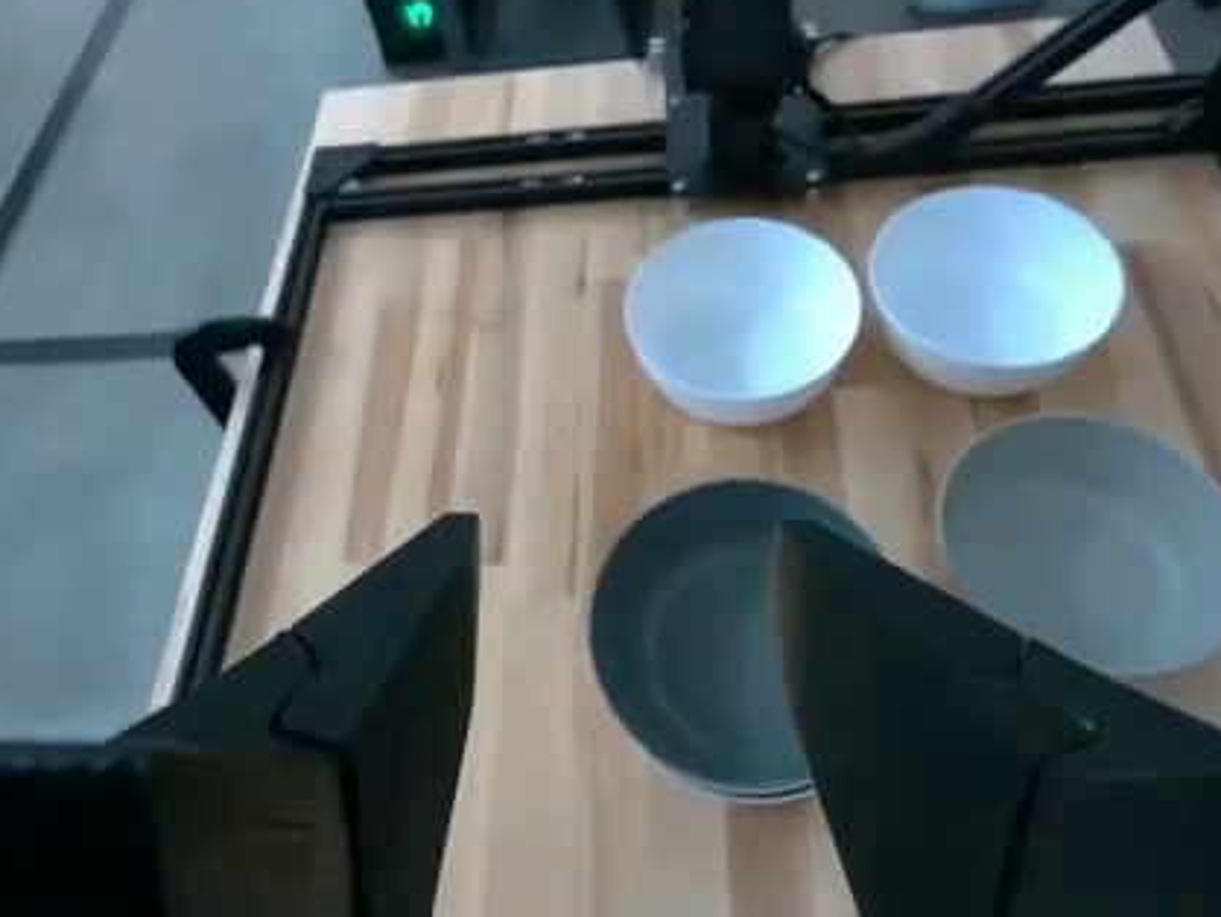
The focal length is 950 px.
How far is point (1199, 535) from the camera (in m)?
0.533
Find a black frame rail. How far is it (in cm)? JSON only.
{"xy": [1012, 124], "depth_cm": 77.2}
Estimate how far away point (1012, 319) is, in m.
0.667
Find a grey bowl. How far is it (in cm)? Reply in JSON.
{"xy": [682, 629], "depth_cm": 53.1}
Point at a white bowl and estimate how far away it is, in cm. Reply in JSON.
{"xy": [994, 264], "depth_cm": 67.8}
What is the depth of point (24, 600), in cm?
171.1
